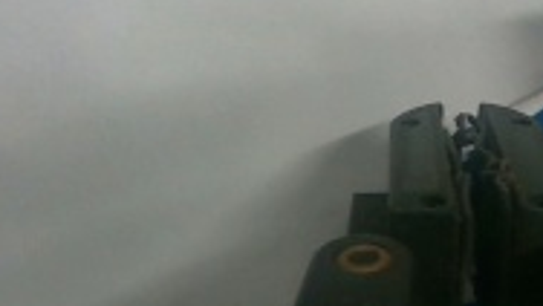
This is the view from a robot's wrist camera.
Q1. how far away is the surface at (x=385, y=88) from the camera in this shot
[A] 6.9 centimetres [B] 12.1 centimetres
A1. [B]

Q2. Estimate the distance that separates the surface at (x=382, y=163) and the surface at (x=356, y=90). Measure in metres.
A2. 0.018 metres

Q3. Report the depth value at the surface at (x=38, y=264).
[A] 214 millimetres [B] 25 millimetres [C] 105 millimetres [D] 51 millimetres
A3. [C]

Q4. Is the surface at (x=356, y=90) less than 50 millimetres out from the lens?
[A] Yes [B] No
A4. [B]

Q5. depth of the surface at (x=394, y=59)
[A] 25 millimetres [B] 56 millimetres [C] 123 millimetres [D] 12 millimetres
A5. [C]

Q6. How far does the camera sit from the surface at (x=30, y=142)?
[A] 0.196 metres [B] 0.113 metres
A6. [B]

